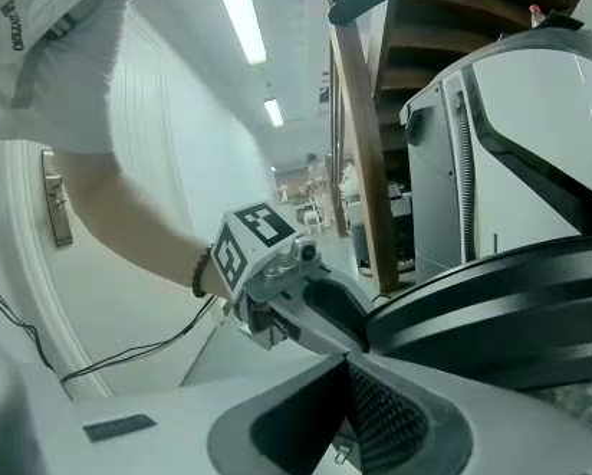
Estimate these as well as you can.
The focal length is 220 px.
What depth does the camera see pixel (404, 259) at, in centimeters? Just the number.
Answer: 151.4
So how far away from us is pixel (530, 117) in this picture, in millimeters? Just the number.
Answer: 243
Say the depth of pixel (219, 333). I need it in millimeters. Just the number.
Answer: 1705
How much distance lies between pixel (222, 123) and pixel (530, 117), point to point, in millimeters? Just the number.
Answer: 2627
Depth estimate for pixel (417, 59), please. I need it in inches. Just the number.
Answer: 36.9
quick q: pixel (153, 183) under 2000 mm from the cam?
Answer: yep
